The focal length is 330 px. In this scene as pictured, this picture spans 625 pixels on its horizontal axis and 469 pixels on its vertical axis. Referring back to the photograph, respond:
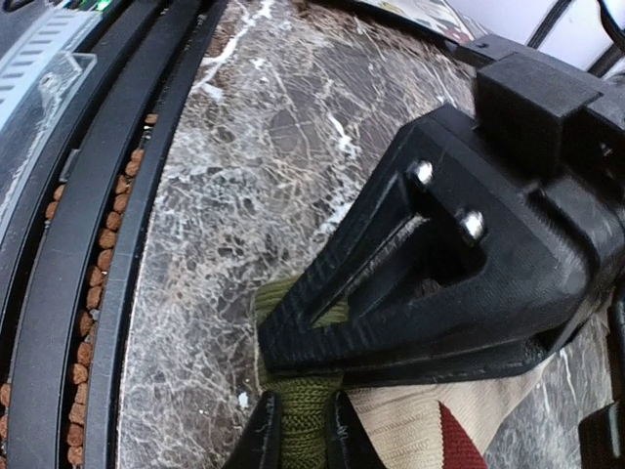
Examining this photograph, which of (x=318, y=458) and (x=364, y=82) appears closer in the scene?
(x=318, y=458)

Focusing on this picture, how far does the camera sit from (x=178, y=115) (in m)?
0.146

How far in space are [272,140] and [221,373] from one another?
107 millimetres

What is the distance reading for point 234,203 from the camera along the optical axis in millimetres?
134

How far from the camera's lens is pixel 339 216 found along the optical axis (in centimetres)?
14.8

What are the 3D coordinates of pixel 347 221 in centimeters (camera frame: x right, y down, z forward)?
(1.1, -0.4, 8.4)

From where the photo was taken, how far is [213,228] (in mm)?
126

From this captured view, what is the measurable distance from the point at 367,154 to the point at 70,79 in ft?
0.535

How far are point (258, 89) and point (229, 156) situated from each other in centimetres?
5.3

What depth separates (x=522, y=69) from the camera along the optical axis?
0.195 ft

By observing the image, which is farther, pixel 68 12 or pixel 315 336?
pixel 68 12

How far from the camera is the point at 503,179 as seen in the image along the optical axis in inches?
2.39

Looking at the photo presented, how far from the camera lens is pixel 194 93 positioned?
0.156m

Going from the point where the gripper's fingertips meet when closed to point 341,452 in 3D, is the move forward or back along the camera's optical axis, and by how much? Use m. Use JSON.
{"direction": "back", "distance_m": 0.033}

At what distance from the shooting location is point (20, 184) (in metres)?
0.103

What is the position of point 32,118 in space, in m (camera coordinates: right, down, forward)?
(-0.127, -0.055, 0.115)

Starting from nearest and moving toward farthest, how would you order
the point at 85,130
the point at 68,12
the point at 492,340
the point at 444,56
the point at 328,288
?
the point at 492,340, the point at 328,288, the point at 85,130, the point at 68,12, the point at 444,56

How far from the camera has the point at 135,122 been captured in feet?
0.448

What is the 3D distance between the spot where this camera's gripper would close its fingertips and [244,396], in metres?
0.022

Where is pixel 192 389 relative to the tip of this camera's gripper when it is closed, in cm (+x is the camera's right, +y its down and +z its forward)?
(-3.7, -0.1, 0.4)

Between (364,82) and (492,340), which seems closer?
(492,340)

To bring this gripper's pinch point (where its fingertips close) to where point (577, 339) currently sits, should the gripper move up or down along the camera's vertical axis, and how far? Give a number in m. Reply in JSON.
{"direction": "down", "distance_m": 0.019}

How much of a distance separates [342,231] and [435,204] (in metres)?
0.024

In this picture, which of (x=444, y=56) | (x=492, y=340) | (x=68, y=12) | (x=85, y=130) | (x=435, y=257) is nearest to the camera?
(x=492, y=340)

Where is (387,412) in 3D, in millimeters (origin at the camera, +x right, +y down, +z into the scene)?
(29, 62, 103)

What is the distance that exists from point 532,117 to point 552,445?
0.182 meters

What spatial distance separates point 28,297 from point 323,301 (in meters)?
0.104
